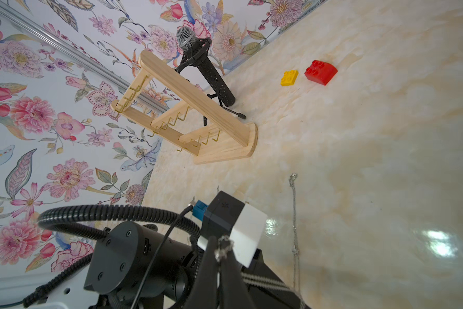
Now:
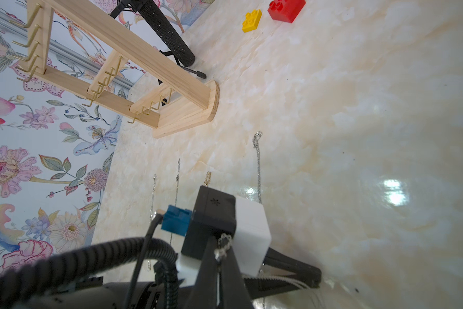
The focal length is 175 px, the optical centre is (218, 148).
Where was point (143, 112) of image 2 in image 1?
[190, 143]
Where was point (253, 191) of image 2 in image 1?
[289, 224]
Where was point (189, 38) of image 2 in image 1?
[230, 81]
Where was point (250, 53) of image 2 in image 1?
[287, 104]
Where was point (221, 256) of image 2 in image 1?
on the gripper
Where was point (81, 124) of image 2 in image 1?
[129, 144]
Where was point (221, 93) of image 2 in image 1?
[259, 134]
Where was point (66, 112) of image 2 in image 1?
[119, 133]
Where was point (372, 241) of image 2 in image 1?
[397, 282]
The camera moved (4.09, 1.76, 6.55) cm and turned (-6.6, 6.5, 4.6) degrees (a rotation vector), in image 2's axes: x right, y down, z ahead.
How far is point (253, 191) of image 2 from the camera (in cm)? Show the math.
In image 1: (289, 224)
Lens distortion: small, but non-square pixels can throw off triangulation
Depth by eye ≈ 24.6 cm
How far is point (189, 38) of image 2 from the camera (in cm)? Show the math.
In image 1: (230, 81)
Lens distortion: small, but non-square pixels can throw off triangulation
Depth by eye ≈ 52.0 cm
